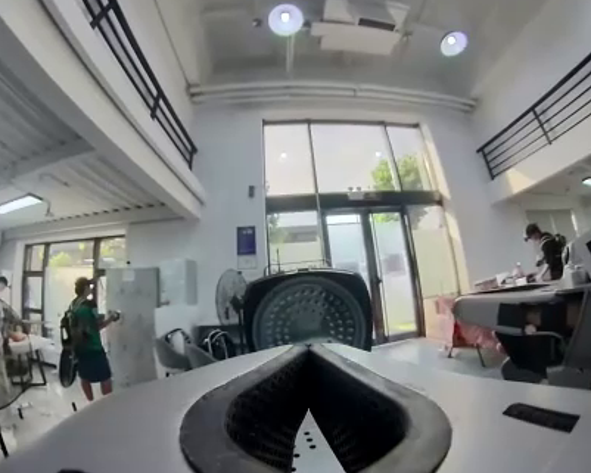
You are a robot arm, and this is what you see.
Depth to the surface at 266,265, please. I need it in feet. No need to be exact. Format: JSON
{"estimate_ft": 11}
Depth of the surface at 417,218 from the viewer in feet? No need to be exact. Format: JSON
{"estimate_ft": 13}
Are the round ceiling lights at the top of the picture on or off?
On
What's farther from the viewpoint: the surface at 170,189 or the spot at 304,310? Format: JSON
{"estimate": "surface at 170,189"}
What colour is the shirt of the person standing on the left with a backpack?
Green
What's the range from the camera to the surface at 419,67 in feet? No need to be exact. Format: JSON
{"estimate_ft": 13}
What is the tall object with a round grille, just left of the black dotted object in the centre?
A fan
